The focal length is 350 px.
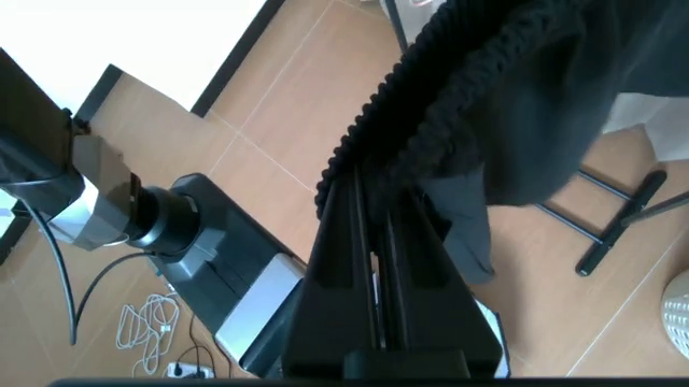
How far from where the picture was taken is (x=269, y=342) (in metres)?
0.438

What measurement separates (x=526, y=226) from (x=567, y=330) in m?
0.349

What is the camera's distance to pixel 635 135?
115.4 cm

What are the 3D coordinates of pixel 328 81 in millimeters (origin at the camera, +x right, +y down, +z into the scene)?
(-71, -531, 1648)

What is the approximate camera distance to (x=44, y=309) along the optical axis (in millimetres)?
2081

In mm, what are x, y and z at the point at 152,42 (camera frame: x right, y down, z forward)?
(-843, -668, 1530)

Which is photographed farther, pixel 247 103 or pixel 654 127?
pixel 247 103

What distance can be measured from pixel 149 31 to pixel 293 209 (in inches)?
38.78

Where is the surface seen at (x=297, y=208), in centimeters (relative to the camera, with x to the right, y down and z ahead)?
(-20.5, 6.1, 155.6)

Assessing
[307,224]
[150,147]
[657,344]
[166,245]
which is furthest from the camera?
[150,147]

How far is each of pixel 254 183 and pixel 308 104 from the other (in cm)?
45.0

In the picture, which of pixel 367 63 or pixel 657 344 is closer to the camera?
pixel 657 344

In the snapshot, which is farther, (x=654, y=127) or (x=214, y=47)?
(x=214, y=47)

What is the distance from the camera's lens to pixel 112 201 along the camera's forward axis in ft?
1.190

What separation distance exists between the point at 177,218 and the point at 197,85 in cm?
156.6

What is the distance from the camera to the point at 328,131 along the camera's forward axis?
1.587 m

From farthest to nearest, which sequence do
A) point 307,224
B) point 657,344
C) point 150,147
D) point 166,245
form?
point 150,147 > point 307,224 > point 657,344 > point 166,245

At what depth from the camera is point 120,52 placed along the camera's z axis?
150.3 centimetres

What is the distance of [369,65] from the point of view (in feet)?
5.201

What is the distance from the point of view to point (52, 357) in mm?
1966

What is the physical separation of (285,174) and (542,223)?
105.0 cm

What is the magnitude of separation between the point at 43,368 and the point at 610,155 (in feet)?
9.640

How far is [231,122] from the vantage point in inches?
70.94
